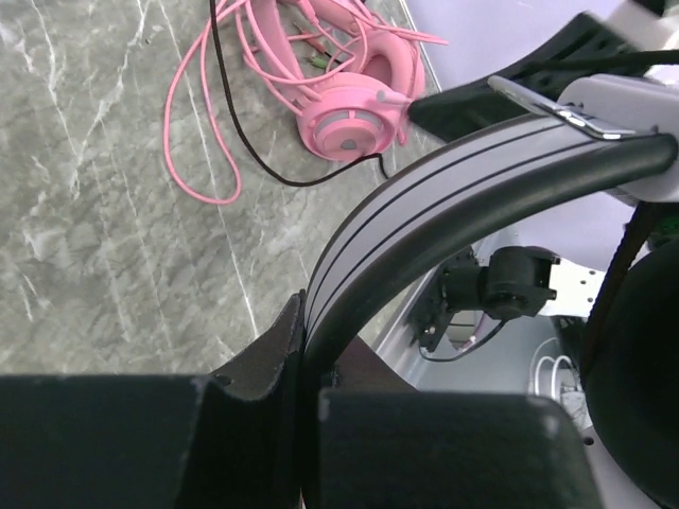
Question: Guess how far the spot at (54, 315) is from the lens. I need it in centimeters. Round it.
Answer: 28 cm

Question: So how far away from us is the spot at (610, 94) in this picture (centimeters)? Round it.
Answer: 8 cm

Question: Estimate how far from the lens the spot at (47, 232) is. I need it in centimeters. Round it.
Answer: 28 cm

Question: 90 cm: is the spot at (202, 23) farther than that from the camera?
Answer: No

